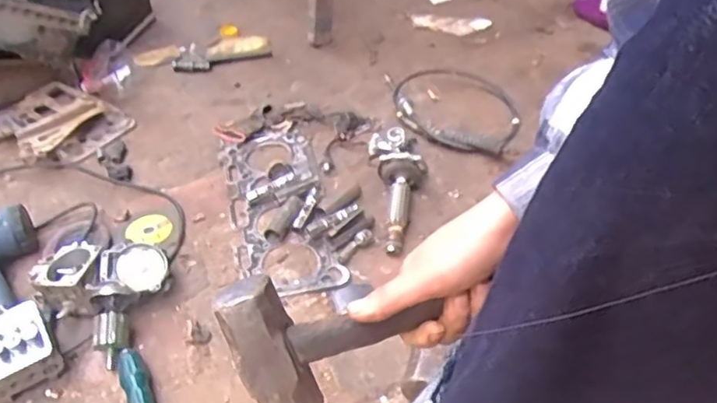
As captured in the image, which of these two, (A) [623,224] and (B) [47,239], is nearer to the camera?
(A) [623,224]

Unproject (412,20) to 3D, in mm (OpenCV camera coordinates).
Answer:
(121, -406, 1344)

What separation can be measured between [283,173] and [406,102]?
0.275 metres

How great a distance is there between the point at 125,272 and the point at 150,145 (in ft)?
1.006

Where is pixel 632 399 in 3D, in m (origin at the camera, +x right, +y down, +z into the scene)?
(0.120, 0.087, 0.273)

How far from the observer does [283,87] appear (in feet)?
3.576

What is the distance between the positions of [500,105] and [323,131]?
31.7 centimetres

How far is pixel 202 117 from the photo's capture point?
995 millimetres

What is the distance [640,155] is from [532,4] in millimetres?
1279

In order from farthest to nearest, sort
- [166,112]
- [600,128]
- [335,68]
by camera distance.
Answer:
[335,68] → [166,112] → [600,128]

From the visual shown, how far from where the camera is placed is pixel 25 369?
605 millimetres

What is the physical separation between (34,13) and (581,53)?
1000 millimetres

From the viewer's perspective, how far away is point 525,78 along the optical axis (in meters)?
1.128

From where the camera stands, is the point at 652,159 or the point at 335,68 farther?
the point at 335,68

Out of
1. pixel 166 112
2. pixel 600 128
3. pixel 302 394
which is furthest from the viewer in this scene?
pixel 166 112

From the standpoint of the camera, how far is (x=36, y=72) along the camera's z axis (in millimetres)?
911

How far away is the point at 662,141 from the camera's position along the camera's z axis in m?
0.215

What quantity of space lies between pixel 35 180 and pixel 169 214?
8.63 inches

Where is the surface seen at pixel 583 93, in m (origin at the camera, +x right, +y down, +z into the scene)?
(0.145, -0.070, 0.397)

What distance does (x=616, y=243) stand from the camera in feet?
0.773

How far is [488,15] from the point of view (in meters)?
1.358

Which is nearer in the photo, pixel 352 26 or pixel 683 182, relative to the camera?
pixel 683 182

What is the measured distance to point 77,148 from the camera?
2.907 ft
